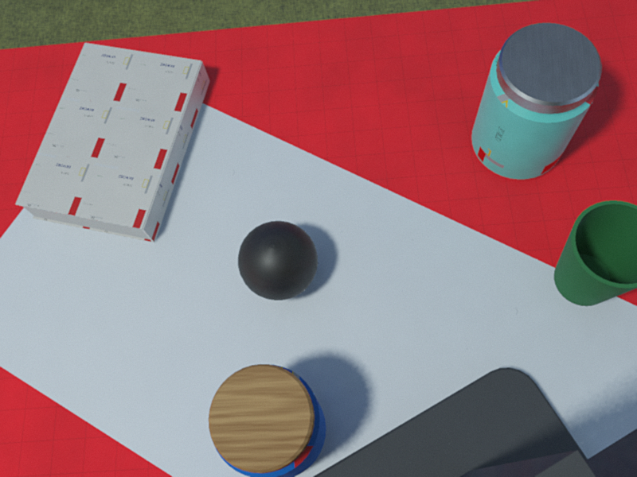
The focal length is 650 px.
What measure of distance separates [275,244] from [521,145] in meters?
0.22

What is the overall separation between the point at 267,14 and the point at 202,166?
3.563 feet

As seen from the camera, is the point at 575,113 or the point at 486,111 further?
the point at 486,111

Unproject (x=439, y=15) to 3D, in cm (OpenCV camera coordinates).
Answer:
(12.4, -22.8, 65.9)

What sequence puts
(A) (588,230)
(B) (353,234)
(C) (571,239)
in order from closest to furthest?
(C) (571,239)
(A) (588,230)
(B) (353,234)

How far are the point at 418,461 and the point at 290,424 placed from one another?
0.13 metres

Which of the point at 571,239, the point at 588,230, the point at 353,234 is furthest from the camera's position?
the point at 353,234

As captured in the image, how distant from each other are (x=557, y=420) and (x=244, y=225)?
1.014ft

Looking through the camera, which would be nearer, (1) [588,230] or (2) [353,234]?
(1) [588,230]

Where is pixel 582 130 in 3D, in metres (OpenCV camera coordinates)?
(0.246, -0.100, 0.600)

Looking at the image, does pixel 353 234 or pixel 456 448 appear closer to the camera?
pixel 456 448

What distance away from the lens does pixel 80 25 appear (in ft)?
5.29

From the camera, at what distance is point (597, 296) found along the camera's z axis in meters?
0.49

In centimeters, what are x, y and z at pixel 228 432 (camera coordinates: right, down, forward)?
(-5.9, 12.8, 42.4)

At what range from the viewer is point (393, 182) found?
59.4 cm

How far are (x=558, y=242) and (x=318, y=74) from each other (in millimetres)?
280

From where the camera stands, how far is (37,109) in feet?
2.14

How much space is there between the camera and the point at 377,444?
0.50m

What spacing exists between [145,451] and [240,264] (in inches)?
6.71

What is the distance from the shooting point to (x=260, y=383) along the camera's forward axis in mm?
434

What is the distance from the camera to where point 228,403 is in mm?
431

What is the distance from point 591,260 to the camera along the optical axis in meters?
0.55

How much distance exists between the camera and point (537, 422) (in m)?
0.50
